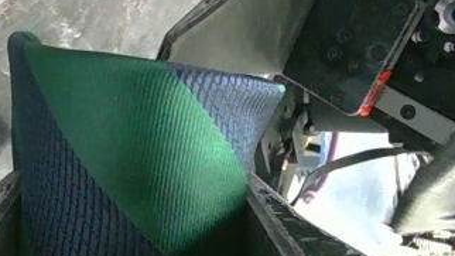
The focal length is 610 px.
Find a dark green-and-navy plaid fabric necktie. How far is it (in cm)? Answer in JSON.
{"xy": [136, 128], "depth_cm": 10.5}
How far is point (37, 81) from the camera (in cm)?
11.2
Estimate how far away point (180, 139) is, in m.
0.107
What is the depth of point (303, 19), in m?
0.252
